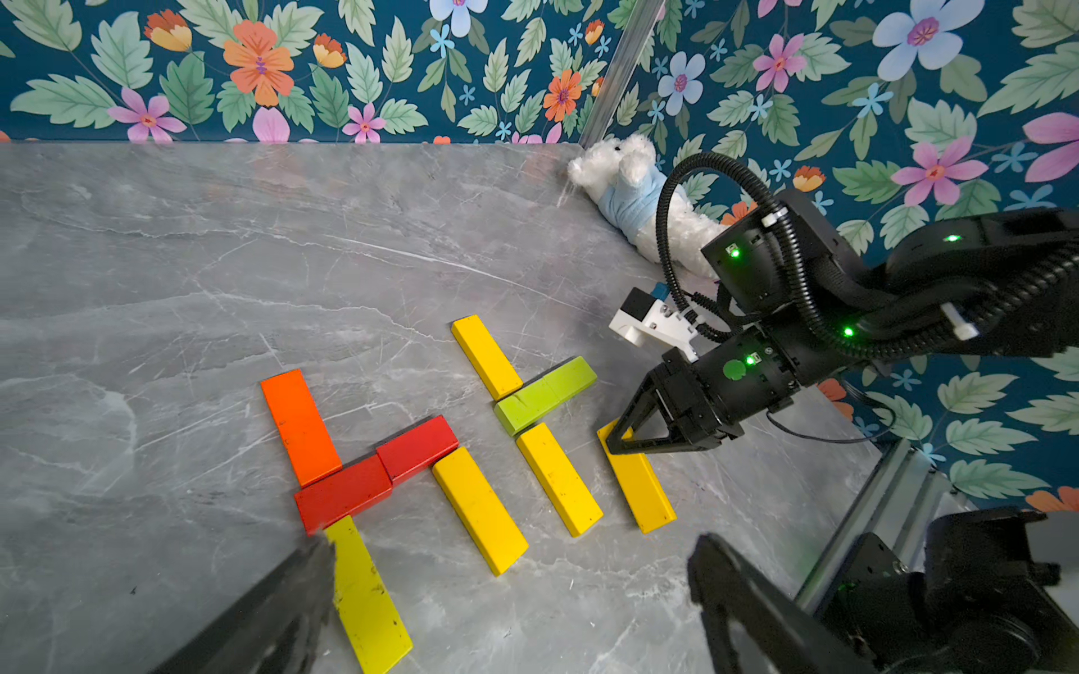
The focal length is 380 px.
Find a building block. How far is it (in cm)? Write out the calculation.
Location: (478, 506)
Edges: (462, 522), (499, 499)
Span in the image = √((499 − 462)² + (522 − 499)²) = 44 px
Actual span ≈ 3.2 cm
Depth = focal length × actual span ÷ span in the image = 380 × 3.2 ÷ 44 = 27.6 cm
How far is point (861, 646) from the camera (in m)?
0.311
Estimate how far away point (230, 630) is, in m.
0.064
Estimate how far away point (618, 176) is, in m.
0.546
